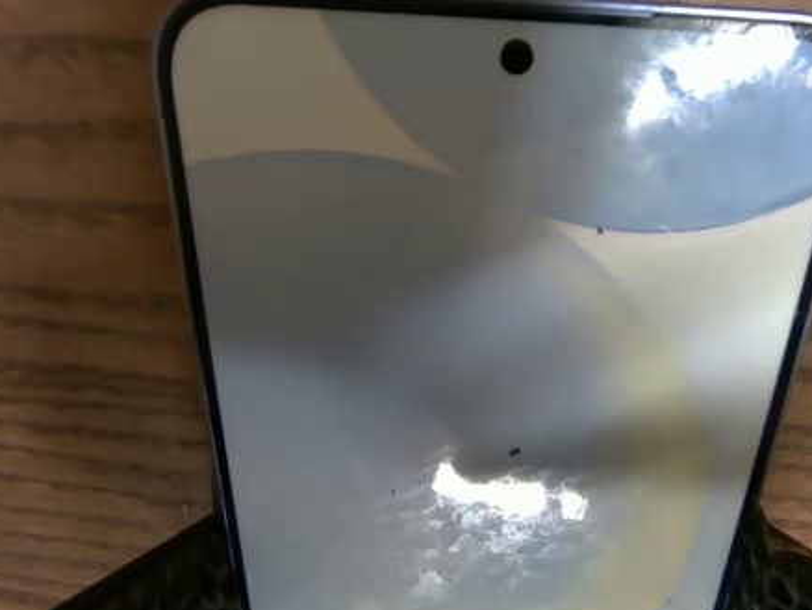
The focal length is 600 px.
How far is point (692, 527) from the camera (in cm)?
8.4
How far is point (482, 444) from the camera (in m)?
0.08
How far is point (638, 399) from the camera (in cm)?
7.6
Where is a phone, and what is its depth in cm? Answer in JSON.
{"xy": [507, 193], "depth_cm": 6.5}
